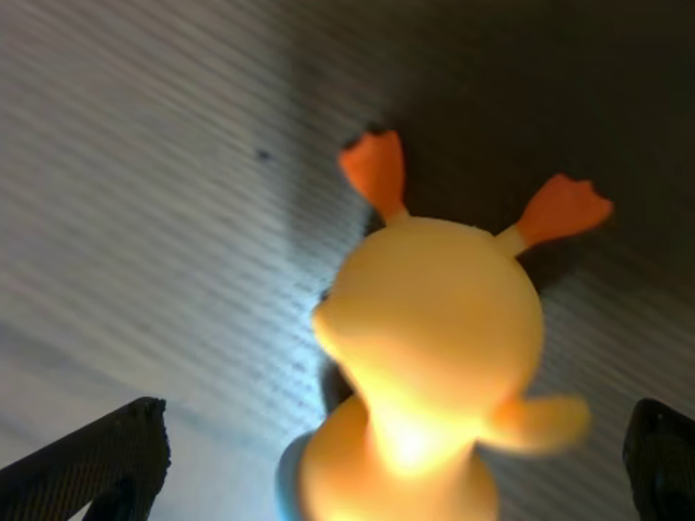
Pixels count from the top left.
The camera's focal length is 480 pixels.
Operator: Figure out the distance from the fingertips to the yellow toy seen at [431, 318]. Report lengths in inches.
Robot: 0.9in
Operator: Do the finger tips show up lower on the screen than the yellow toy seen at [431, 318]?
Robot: yes
